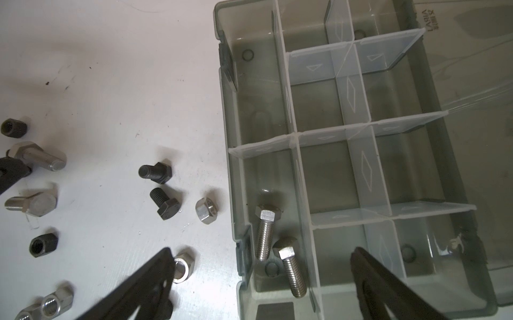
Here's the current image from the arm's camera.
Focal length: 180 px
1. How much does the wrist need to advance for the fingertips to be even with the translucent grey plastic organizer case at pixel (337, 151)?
0.122 m
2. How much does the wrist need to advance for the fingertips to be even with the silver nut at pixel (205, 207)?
0.083 m
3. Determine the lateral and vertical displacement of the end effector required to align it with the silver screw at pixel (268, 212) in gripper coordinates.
right 0.007 m, then down 0.038 m
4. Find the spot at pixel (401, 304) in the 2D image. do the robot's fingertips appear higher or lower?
higher
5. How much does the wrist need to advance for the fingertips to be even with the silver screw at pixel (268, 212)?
0.072 m
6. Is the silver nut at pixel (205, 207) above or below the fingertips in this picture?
above
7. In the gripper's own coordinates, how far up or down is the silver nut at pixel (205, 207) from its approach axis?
down 0.041 m
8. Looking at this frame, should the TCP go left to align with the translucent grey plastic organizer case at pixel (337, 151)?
no
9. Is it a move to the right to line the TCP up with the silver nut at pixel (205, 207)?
no
